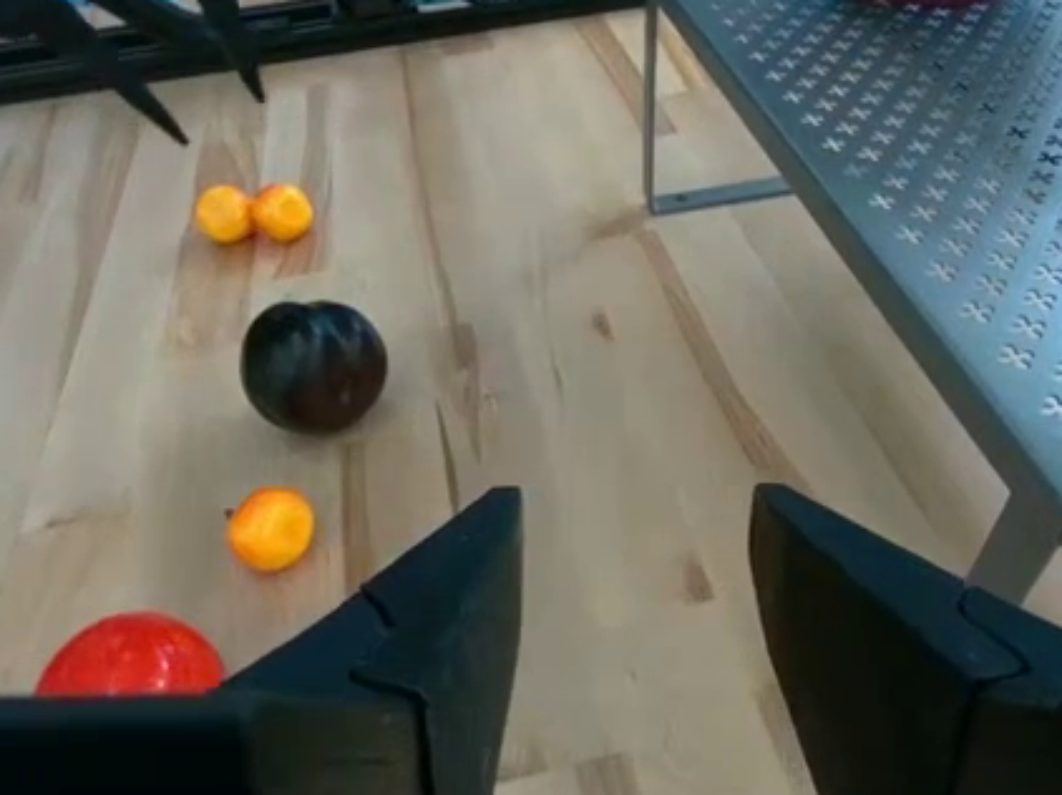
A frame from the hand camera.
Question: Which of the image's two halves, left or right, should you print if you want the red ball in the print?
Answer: Left.

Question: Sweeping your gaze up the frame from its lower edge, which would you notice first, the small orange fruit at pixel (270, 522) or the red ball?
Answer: The red ball.

